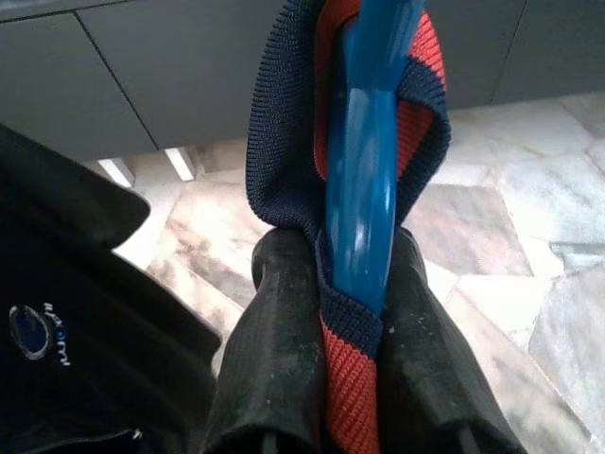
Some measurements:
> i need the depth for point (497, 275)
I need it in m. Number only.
0.822
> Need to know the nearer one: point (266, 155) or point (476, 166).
point (266, 155)
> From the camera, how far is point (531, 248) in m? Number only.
0.845
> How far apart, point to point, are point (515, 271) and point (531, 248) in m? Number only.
0.074
